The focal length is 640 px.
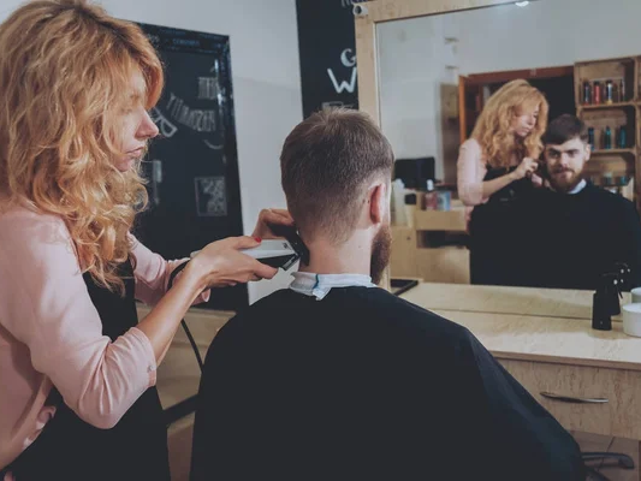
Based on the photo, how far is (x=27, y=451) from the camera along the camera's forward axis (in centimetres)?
118

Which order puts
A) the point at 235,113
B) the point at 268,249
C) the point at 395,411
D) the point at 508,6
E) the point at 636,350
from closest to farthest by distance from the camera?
the point at 395,411
the point at 268,249
the point at 636,350
the point at 508,6
the point at 235,113

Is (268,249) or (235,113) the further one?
(235,113)

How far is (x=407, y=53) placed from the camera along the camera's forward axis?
2230 mm

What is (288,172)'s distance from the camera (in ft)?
3.96

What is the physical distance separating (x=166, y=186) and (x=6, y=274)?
1.82 meters

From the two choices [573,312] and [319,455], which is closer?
[319,455]

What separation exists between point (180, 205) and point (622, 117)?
6.05ft

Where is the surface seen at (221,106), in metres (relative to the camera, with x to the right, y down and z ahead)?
(-0.46, -0.62, 3.01)

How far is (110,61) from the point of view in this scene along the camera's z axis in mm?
1113

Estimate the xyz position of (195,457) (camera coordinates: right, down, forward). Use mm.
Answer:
(-242, 421, 1252)

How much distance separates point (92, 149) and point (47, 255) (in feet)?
0.64

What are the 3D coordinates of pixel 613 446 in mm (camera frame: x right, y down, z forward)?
(1210, 851, 2627)

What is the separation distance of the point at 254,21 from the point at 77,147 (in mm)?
2286

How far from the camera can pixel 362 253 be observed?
3.96 feet

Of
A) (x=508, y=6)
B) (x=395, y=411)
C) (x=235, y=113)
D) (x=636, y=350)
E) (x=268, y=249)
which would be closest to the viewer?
(x=395, y=411)

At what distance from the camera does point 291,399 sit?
1.11 metres

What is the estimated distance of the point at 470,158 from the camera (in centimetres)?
217

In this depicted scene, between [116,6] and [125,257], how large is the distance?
1581 mm

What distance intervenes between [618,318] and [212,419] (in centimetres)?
135

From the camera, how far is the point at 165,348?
1.15 metres

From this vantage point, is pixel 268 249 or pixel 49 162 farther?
pixel 268 249

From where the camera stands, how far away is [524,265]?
217cm
